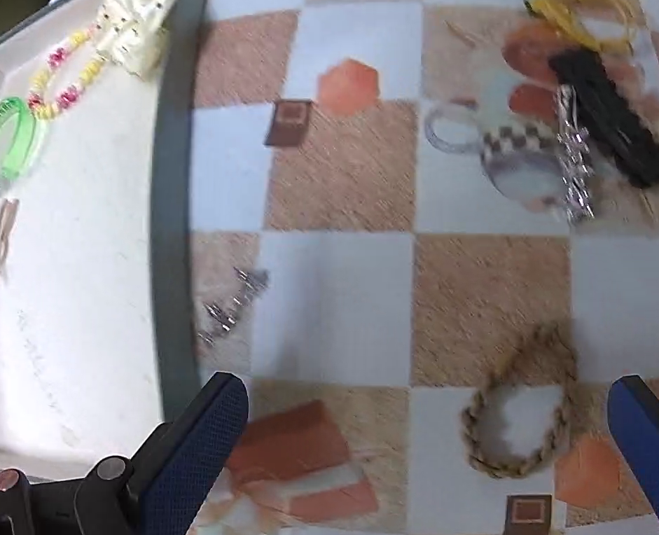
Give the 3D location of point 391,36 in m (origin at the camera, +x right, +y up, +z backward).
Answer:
(0.026, 0.116, -0.194)

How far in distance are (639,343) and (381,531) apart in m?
0.134

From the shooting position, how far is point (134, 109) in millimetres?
215

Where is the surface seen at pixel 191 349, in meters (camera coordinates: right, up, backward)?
(-0.062, -0.036, -0.182)

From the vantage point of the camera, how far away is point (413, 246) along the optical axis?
0.567 feet

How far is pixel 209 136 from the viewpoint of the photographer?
0.670 feet

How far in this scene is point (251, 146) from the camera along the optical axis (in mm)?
198

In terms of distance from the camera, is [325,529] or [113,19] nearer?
[325,529]

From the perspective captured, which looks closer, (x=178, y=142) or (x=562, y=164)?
(x=562, y=164)

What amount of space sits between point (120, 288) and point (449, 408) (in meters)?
0.160

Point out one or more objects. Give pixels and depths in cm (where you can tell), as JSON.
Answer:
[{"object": "black hair clip", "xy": [614, 117], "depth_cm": 15.8}, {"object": "small silver chain", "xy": [229, 305]}, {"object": "yellow hair tie", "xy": [582, 15]}, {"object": "cream scrunchie", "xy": [138, 5], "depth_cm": 17.0}, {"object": "silver clip", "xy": [574, 155], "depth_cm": 16.0}, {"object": "grey tray", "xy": [172, 165], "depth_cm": 18.9}]

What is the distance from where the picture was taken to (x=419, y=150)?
0.590 feet

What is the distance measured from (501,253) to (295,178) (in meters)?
0.094

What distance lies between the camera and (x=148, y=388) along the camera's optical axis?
18.4cm

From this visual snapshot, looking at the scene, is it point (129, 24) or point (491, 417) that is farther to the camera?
point (129, 24)

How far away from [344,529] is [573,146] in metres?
0.191

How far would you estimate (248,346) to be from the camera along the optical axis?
180mm

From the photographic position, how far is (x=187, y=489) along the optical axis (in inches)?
3.30
